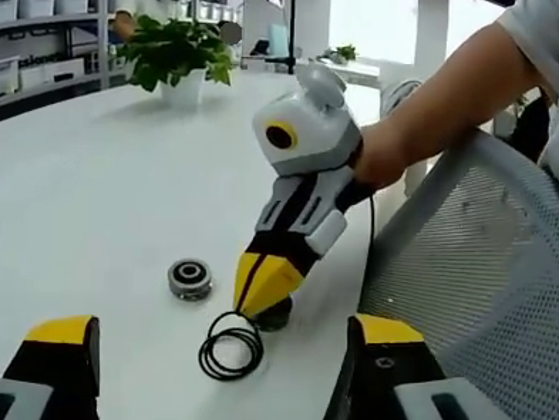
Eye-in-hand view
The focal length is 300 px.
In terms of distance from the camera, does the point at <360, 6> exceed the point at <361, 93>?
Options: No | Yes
Yes
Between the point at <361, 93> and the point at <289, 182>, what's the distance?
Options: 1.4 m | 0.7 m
1.4 m
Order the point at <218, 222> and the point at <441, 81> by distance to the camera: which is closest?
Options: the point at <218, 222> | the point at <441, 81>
the point at <441, 81>
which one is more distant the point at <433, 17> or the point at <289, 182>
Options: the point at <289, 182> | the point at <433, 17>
the point at <433, 17>
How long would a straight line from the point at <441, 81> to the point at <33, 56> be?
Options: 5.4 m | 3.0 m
3.0 m
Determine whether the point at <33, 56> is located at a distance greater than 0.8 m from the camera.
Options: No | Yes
Yes
